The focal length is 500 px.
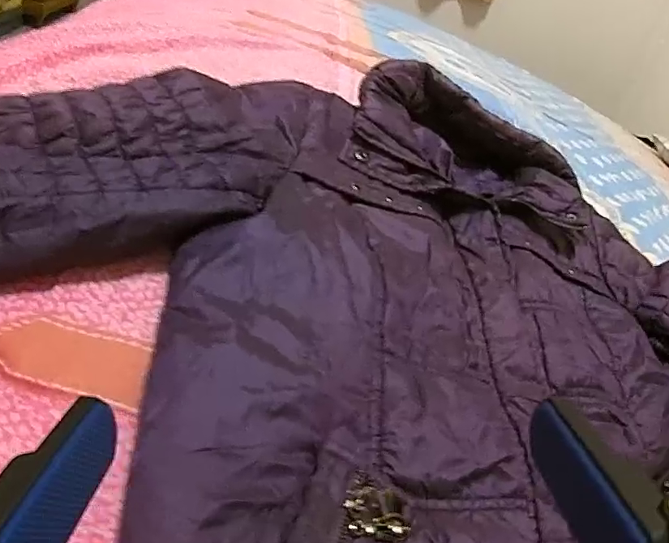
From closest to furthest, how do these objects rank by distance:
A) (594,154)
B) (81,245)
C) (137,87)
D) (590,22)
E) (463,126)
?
(81,245) < (137,87) < (463,126) < (594,154) < (590,22)

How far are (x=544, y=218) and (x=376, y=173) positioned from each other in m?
0.162

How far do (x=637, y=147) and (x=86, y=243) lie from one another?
59.54 inches

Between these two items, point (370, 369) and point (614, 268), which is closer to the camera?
point (370, 369)

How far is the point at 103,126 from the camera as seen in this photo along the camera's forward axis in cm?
24.9

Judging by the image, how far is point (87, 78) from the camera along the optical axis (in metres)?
0.347

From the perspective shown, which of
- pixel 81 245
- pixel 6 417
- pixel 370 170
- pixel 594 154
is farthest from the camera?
pixel 594 154

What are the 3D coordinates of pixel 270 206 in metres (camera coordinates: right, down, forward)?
(-0.036, -0.036, 0.272)

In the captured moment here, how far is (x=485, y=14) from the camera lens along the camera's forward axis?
6.321 ft

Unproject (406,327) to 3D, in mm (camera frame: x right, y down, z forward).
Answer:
(39, 31, 265)

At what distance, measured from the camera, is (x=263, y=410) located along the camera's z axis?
0.191 metres

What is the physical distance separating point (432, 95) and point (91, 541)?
487 millimetres

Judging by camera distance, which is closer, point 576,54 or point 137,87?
point 137,87

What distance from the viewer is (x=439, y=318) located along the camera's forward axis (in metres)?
0.284

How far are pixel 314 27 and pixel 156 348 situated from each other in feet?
2.339

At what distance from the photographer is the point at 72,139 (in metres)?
0.238

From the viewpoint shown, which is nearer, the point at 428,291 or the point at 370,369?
the point at 370,369

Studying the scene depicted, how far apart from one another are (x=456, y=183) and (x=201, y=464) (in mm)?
352

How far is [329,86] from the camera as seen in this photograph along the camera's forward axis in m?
0.550

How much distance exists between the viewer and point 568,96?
1340 mm

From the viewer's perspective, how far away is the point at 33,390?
0.588 ft

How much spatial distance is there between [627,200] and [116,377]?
82.2 cm

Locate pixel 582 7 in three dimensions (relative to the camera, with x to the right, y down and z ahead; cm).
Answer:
(116.3, -120.9, 184.8)
